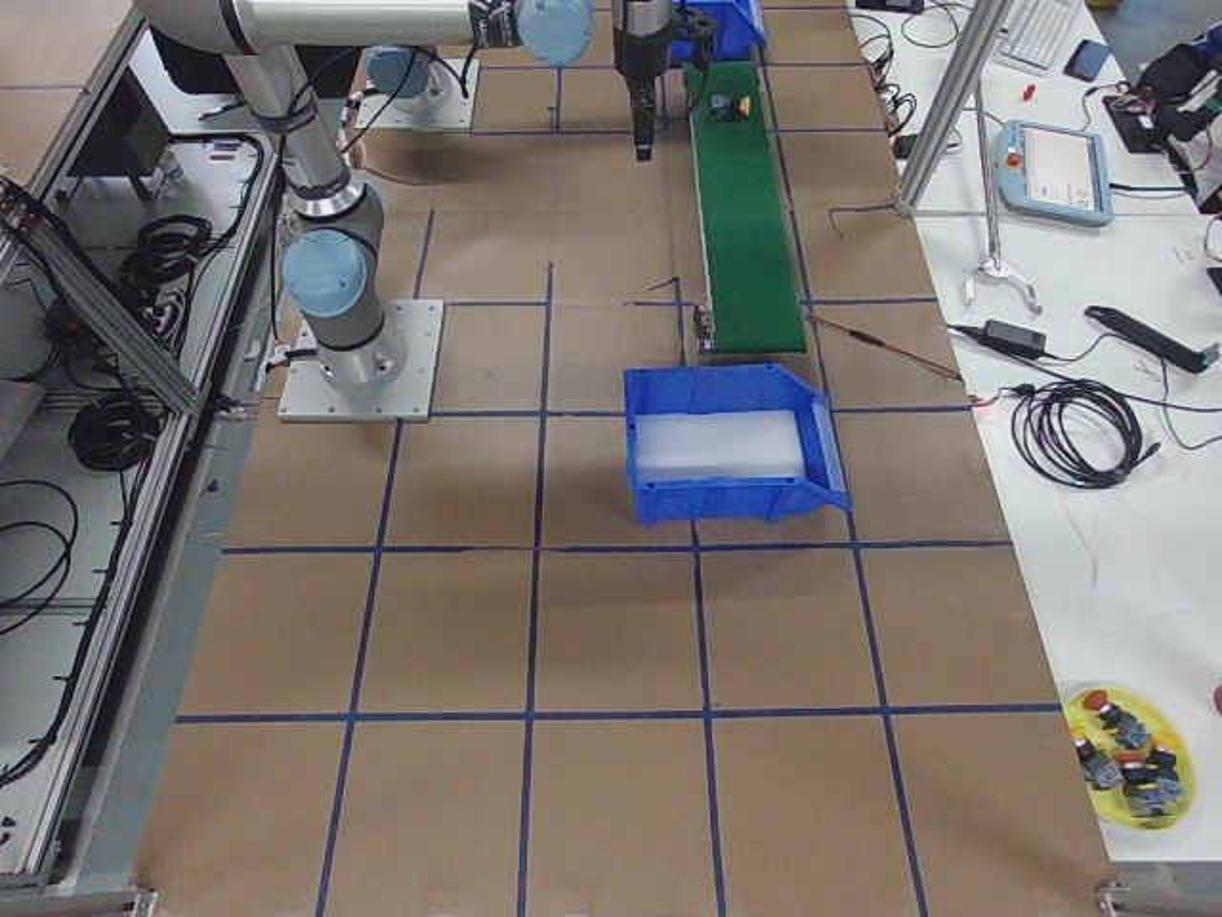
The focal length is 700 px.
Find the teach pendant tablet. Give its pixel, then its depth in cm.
(1056, 172), 153.3 cm
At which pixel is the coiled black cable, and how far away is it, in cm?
(1083, 434), 123.8 cm
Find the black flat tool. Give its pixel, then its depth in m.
(1169, 348), 1.311 m
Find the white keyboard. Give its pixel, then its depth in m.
(1035, 41), 1.770 m
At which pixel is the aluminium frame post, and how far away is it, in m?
(974, 44), 1.108 m
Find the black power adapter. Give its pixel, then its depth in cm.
(1026, 341), 131.5 cm
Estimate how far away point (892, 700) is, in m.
0.949
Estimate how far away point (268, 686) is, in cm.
96.6
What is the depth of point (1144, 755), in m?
0.960
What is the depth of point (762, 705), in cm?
95.1
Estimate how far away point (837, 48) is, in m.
1.693
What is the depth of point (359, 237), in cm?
108.9
